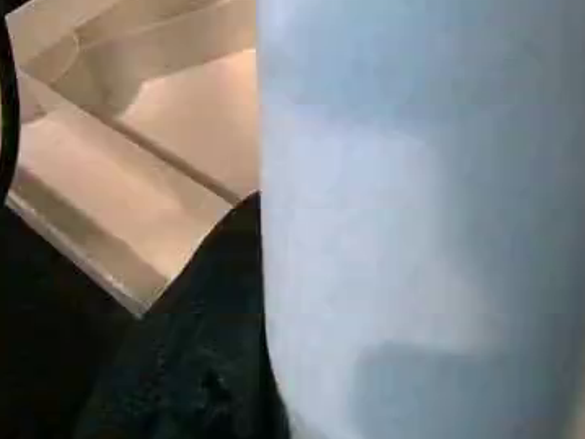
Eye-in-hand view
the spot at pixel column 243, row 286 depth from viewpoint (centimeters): 8
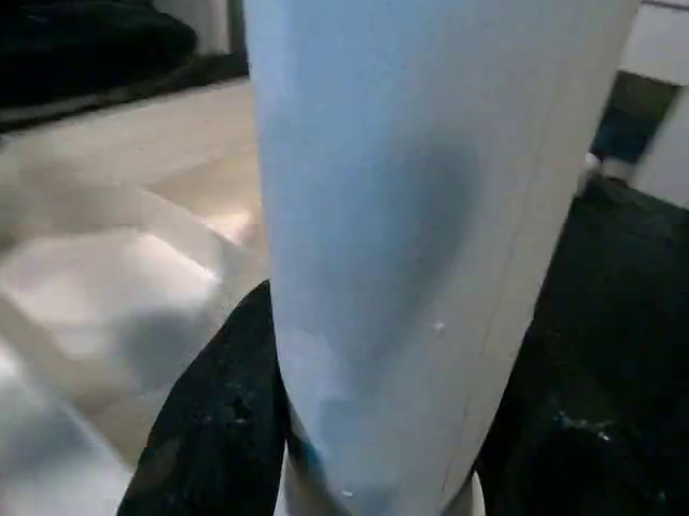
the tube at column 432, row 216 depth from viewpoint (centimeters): 5
